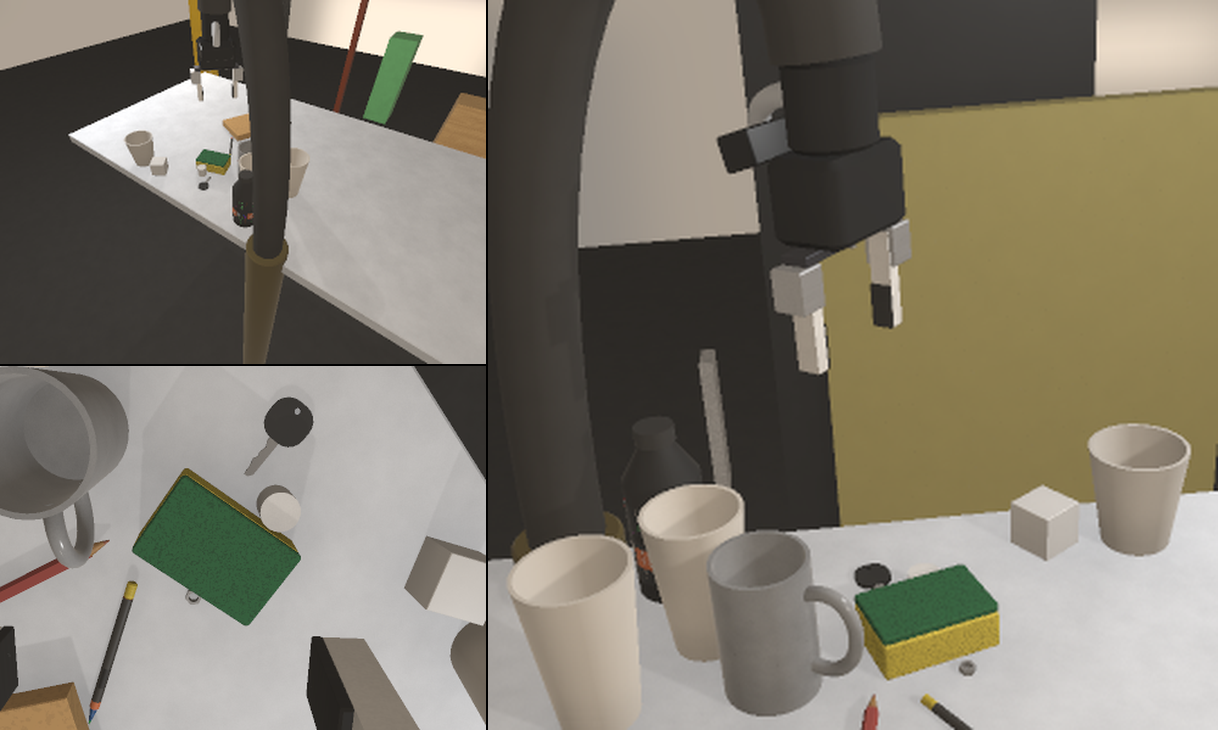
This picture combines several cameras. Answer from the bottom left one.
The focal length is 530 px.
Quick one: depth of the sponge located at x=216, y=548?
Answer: roughly 0.307 m
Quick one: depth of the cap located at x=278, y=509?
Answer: roughly 0.312 m
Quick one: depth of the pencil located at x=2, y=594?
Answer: roughly 0.333 m
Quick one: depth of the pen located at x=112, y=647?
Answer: roughly 0.351 m
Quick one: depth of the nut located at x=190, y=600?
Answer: roughly 0.349 m
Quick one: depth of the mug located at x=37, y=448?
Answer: roughly 0.313 m
